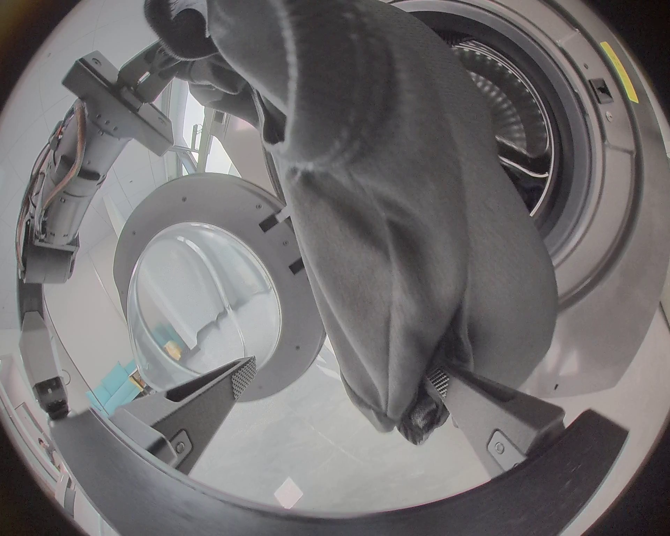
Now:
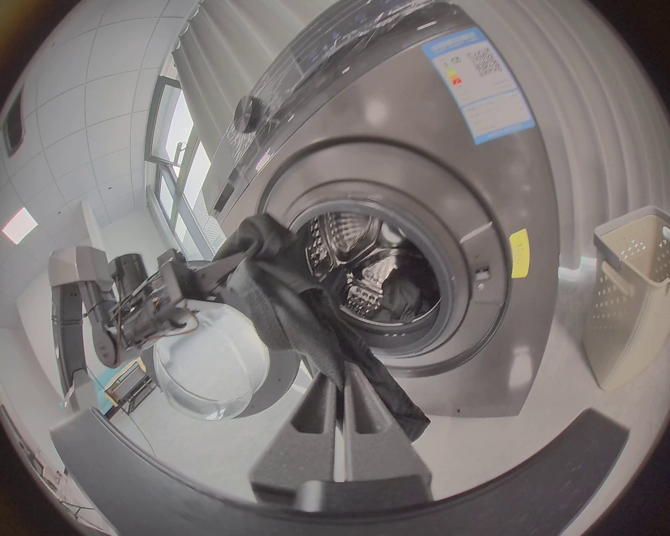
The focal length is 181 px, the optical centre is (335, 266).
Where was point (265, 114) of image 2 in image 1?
out of view
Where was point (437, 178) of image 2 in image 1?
out of view
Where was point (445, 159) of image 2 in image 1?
out of view
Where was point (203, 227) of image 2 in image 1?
hidden
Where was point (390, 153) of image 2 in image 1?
out of view
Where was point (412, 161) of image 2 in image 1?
out of view
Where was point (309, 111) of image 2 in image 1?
out of view
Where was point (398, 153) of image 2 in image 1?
out of view
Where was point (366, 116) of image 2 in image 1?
out of view
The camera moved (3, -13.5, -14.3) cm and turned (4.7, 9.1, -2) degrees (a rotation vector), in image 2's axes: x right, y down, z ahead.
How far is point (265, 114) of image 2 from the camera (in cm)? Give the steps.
In image 1: out of view, so can't triangulate
Estimated depth ≈ 19.3 cm
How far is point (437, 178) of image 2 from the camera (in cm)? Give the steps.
In image 1: out of view, so can't triangulate
Estimated depth ≈ 16.0 cm
